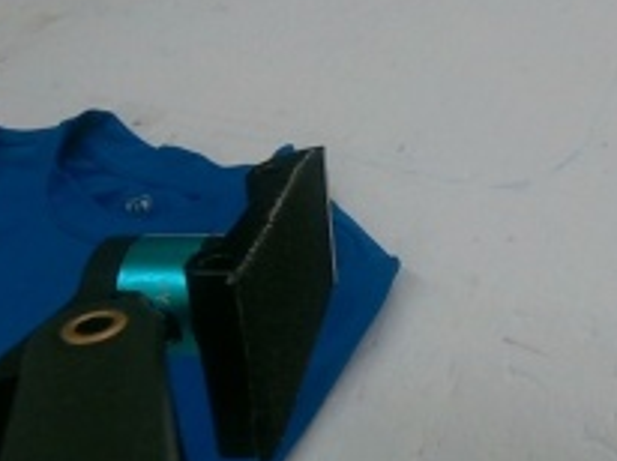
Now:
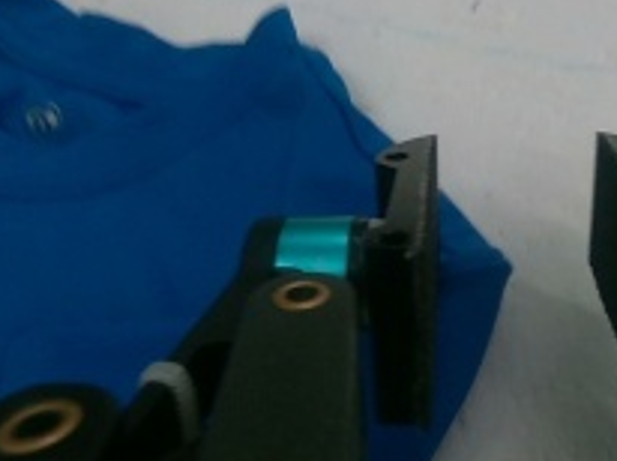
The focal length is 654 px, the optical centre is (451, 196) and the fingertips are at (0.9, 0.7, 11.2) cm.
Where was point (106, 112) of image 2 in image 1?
[180, 200]
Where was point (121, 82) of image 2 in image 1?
[188, 185]
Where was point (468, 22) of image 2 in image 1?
[396, 156]
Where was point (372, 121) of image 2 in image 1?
[344, 211]
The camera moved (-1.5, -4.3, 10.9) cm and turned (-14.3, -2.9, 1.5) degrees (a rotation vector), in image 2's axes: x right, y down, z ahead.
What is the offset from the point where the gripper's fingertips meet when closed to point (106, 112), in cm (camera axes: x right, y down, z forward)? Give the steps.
Same point in image 1: (180, 200)
Lens distortion: small
Corrected for the turn = (180, 200) rotated by (14.3, 2.9, -1.5) degrees = (209, 42)
Shift in x = 209 − 106 = 103 px
Pixels from centre = 209 − 451 = -242 px
Depth = (focal length × move right − pixels from centre × move ahead) / shift = (654 × (-1.5) − (-242) × 10.9) / 103 = (-981 − (-2637.8)) / 103 = 1656.8 / 103 = 16.1 cm
Right of the camera = (x − centre x) × depth / focal length = (106 − 451) × 16.1 / 654 = -8.5 cm
Down from the camera = (y − centre y) × depth / focal length = (112 − 196) × 16.1 / 654 = -2.1 cm
From the fingertips = (right, down, depth) − fingertips = (-8.5, -2.1, 16.1) − (0.9, 0.7, 11.2) = (-9.4, -2.8, 4.9) cm
Between the fingers? no
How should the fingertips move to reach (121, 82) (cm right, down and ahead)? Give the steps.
Same point in image 1: (188, 185)
Lens distortion: small
Corrected for the turn = (188, 185) rotated by (14.3, 2.9, -1.5) degrees = (215, 26)
Shift in x = 215 − 121 = 94 px
Pixels from centre = 215 − 451 = -236 px
Depth = (focal length × move right − pixels from centre × move ahead) / shift = (654 × (-1.5) − (-236) × 10.9) / 94 = (-981 − (-2572.4)) / 94 = 1591.4 / 94 = 16.9 cm
Right of the camera = (x − centre x) × depth / focal length = (121 − 451) × 16.9 / 654 = -8.5 cm
Down from the camera = (y − centre y) × depth / focal length = (82 − 196) × 16.9 / 654 = -2.9 cm
From the fingertips = (right, down, depth) − fingertips = (-8.5, -2.9, 16.9) − (0.9, 0.7, 11.2) = (-9.4, -3.6, 5.7) cm
Between the fingers? no
